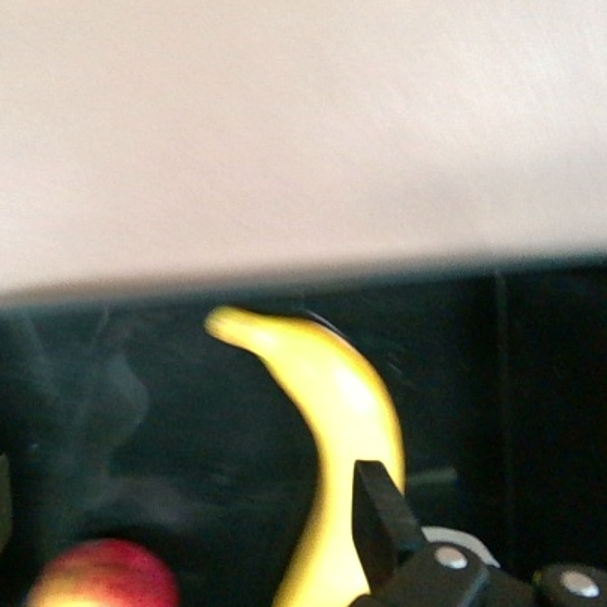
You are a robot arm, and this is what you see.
**For the fingertips to meet the apple @ (107,588), what sideways, vertical and forward/back shift is required?**
0.041 m to the left / 0.091 m down / 0.093 m forward.

**How far is the banana @ (340,415) laterally from where the fingertips are?**
0.068 m to the right.

**Report the distance the banana @ (340,415) lies ahead of the fingertips along the gripper's heading.**
0.106 m.

